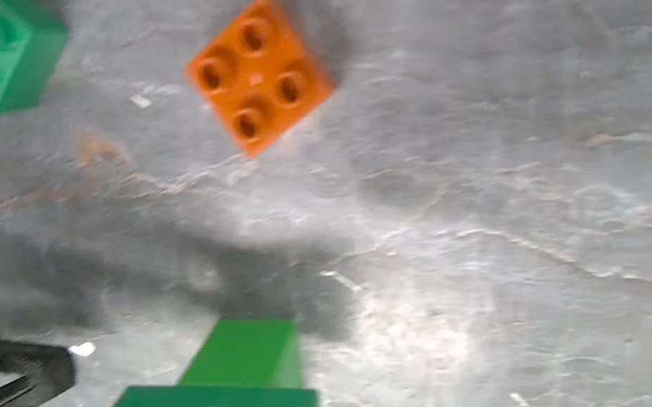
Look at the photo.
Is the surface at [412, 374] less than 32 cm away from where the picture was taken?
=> Yes.
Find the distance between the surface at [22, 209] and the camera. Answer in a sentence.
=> The image puts the surface at [22, 209] at a depth of 18.8 cm.
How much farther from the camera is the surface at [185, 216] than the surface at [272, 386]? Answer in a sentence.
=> The extra depth of the surface at [185, 216] over the surface at [272, 386] is 2.5 cm.
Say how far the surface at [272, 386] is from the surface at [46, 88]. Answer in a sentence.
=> The 3D distance between the surface at [272, 386] and the surface at [46, 88] comes to 12.5 cm.
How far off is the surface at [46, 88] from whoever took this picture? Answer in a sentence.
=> From the viewpoint of this photo, the surface at [46, 88] is 17.2 cm away.
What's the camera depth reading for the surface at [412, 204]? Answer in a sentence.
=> The distance between the lens and the surface at [412, 204] is 16.3 cm.
